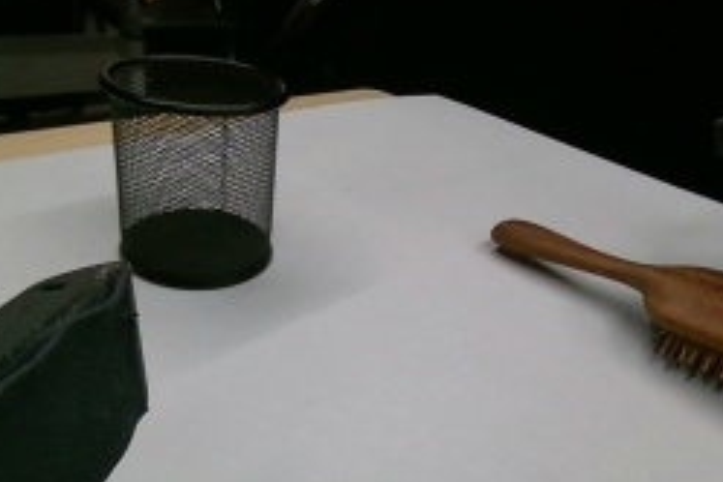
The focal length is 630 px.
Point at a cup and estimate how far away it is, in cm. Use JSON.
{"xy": [193, 166], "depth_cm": 29.3}
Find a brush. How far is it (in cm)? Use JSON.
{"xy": [666, 291], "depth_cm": 34.6}
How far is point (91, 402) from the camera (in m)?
0.08
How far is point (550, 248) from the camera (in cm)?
39.5
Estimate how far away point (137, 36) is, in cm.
172.9
